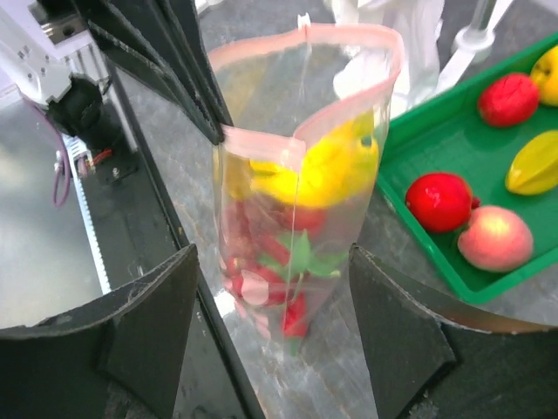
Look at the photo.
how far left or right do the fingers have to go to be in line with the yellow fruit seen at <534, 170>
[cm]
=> 31.1 cm to the right.
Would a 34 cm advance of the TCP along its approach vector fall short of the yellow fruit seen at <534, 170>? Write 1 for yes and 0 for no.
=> 0
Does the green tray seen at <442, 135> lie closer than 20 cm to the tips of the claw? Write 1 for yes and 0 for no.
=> 0
